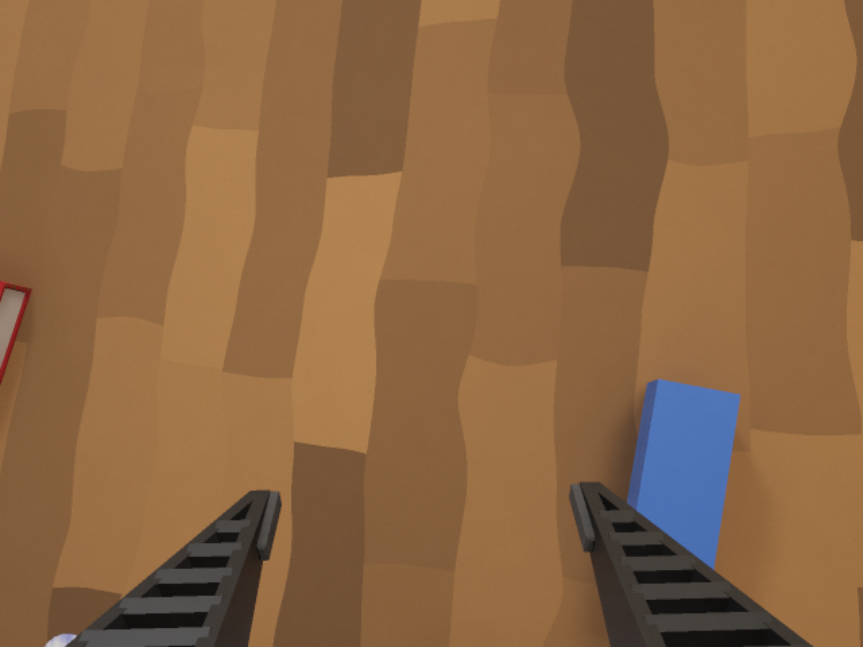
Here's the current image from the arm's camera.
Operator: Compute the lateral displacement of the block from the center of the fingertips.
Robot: 8.7 centimetres to the right, roughly.
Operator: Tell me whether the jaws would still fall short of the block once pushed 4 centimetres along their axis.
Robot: Yes
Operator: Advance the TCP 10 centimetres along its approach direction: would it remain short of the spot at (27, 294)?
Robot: Yes
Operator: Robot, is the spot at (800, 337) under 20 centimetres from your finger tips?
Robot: Yes
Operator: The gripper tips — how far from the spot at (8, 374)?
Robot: Distance is 25.6 centimetres.
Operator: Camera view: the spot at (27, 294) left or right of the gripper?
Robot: Left for the spot at (27, 294).
